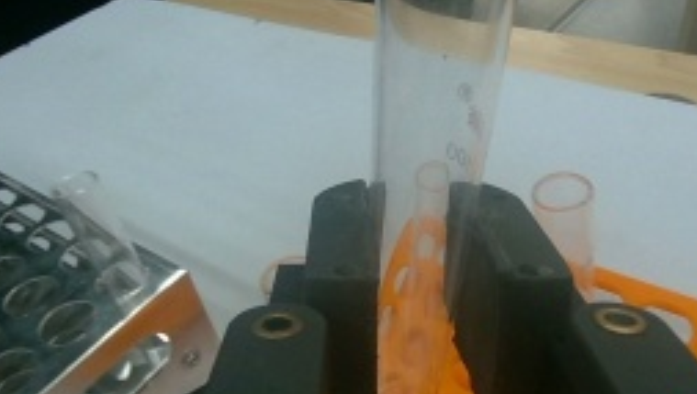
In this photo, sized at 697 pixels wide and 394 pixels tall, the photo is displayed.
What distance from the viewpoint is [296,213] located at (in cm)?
34.3

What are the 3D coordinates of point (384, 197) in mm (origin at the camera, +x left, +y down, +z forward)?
(-5, 0, 83)

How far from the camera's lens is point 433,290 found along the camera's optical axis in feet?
0.291

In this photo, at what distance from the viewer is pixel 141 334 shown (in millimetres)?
205

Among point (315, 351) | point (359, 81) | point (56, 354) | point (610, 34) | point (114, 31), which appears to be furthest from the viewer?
point (610, 34)

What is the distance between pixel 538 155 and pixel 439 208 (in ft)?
0.943

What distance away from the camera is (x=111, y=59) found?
0.545 metres

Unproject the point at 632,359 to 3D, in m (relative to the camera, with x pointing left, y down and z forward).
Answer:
(-0.032, 0.018, 0.065)

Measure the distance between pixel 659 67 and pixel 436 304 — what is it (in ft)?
1.408

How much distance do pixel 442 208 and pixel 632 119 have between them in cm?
33.0

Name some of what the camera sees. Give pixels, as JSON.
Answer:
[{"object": "clear glass test tube", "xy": [442, 117]}]

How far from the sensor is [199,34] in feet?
1.828

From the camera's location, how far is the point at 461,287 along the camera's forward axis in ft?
0.296

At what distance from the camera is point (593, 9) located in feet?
6.518

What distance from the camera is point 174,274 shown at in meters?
0.213

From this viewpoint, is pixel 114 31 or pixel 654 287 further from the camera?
pixel 114 31

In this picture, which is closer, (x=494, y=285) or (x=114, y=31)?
(x=494, y=285)

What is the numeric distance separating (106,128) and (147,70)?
85 millimetres
